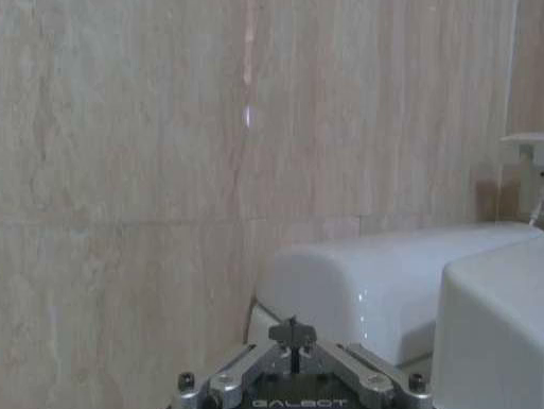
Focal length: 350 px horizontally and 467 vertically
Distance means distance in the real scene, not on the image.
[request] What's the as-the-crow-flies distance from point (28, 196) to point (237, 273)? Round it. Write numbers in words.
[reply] twenty centimetres
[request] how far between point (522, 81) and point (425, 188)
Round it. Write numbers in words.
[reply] thirty-seven centimetres
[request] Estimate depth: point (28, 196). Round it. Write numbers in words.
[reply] twenty-eight centimetres
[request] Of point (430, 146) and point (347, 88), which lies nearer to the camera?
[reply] point (347, 88)
